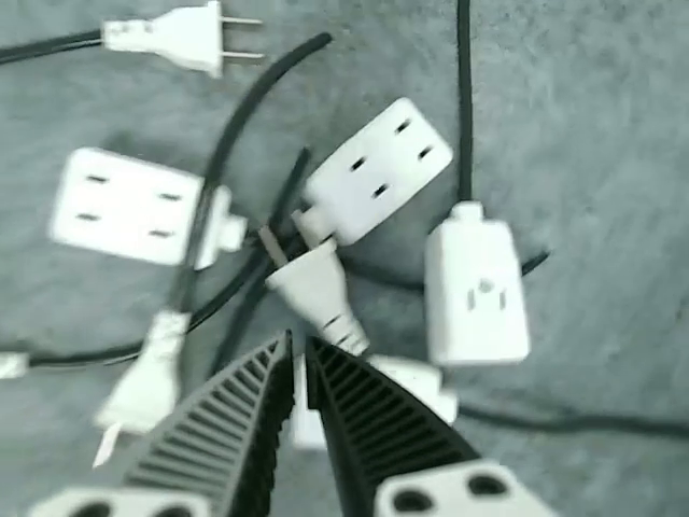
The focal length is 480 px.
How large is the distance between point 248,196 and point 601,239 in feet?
0.485

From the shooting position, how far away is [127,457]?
8.3 centimetres

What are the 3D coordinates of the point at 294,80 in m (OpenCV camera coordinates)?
(-0.019, -0.068, 0.187)

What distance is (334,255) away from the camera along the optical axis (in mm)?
174

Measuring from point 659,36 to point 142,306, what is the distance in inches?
9.70

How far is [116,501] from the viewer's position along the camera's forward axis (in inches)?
2.78

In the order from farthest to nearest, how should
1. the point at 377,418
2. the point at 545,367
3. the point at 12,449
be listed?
the point at 545,367 > the point at 12,449 > the point at 377,418

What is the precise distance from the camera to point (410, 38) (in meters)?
0.196

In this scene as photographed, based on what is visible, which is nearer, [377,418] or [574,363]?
[377,418]

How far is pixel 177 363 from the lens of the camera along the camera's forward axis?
0.569 ft

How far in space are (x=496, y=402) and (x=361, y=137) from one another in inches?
4.60

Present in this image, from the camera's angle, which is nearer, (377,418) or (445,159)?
(377,418)

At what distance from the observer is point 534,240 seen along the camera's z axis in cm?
20.1

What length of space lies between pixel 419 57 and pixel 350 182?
6.7 cm

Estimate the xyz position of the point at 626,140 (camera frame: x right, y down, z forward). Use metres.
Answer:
(0.122, -0.051, 0.211)

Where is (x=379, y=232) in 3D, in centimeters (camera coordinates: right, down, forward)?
(1.4, -1.0, 19.0)

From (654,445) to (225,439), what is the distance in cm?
20.1

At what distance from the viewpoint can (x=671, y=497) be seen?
0.684 ft

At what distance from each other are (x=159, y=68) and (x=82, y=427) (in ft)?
0.426

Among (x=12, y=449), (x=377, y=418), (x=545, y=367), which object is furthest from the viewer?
(x=545, y=367)

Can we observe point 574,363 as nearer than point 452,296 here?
No

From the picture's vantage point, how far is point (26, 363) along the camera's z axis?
16.4 centimetres

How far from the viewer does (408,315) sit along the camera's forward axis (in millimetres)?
190
